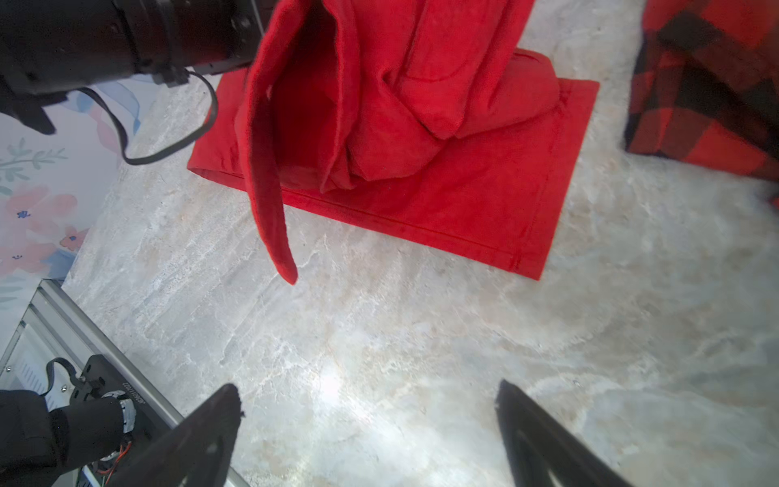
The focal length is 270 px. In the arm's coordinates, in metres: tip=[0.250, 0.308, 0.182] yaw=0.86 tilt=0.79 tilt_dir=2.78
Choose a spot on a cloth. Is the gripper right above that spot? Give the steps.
Cloth: pixel (390, 120)
Where the gripper would land: (429, 350)
Error right in the picture ≈ -0.001 m
Error up in the picture ≈ 0.140 m
Picture right, in the arm's axes = (cos(yaw), sin(yaw)) = (cos(0.86), sin(0.86)) = (0.652, 0.758)
Picture up, in the arm's axes = (-sin(yaw), cos(yaw)) = (-0.758, 0.652)
Move = error right × picture right + error up × picture up = -0.001 × (0.652, 0.758) + 0.140 × (-0.758, 0.652) = (-0.107, 0.091) m
Goal = tip + move = (0.250, 0.308) + (-0.107, 0.091) = (0.143, 0.399) m
Length of the move = √((-0.107)² + 0.091²) = 0.140 m
Lined up (within 0.02 m)? 0.140 ≥ 0.02, so no
